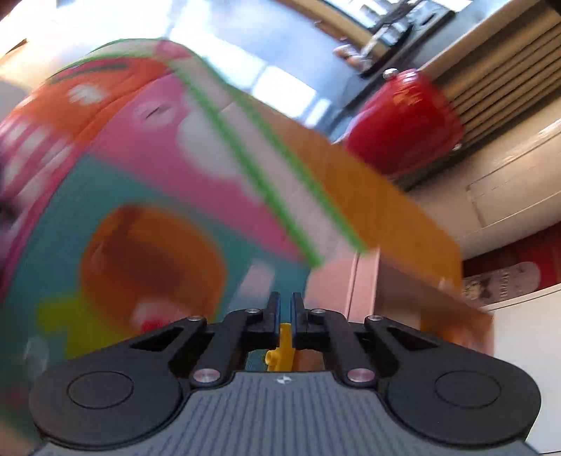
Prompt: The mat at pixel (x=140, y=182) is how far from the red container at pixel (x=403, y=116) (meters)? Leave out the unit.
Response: 0.63

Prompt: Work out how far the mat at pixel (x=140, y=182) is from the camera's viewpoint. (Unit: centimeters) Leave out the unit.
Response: 14

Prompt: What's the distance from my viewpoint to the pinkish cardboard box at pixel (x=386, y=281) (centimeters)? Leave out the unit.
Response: 15

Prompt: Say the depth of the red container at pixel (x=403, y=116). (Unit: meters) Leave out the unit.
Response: 0.56

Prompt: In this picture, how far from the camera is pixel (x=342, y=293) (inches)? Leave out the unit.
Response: 6

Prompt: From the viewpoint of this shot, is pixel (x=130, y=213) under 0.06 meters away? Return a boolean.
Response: False

